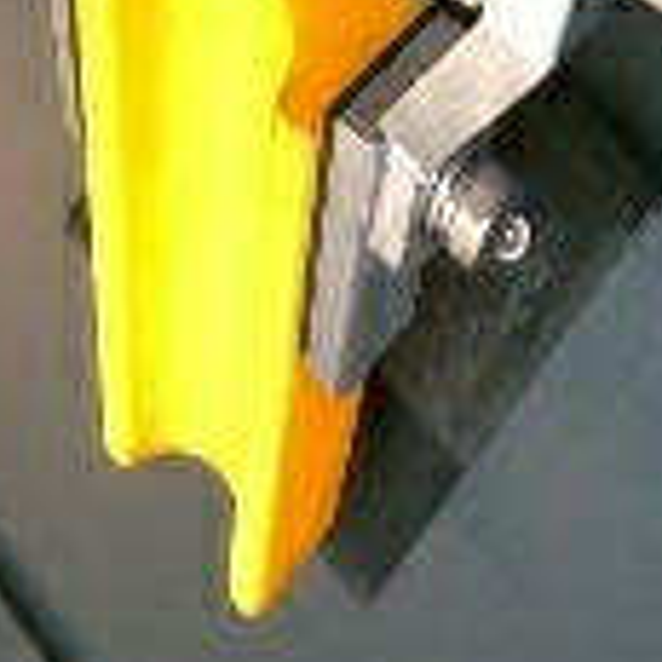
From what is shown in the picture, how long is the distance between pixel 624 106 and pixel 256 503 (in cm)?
13.2

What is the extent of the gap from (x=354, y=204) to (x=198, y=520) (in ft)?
0.659

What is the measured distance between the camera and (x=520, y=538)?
0.853ft

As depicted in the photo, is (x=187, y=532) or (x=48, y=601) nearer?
(x=187, y=532)

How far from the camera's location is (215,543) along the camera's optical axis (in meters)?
0.295

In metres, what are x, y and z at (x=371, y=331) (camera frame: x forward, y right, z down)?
(0.129, 0.005, 0.000)

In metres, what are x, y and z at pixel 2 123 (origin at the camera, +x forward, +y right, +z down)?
(0.304, -0.115, -0.055)

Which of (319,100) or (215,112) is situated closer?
(319,100)

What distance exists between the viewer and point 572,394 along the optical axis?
251 millimetres

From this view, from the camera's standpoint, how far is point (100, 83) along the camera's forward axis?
136 mm

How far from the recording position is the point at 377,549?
241 mm

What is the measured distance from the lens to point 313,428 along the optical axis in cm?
15.9

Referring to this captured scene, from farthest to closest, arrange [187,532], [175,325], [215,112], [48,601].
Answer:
[48,601] → [187,532] → [175,325] → [215,112]

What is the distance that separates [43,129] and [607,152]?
17.9 centimetres

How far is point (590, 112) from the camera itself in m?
0.234

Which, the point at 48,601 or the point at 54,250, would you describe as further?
the point at 48,601

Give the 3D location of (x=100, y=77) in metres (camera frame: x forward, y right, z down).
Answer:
(0.136, -0.035, -0.029)

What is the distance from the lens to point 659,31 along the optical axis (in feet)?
0.768

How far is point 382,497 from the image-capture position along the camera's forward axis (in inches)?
9.73

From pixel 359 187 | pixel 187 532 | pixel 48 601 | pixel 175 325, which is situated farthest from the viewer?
pixel 48 601

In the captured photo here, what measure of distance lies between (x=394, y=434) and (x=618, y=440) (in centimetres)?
5.7

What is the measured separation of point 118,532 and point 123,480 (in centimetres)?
1.5

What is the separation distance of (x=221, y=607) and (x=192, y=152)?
174mm
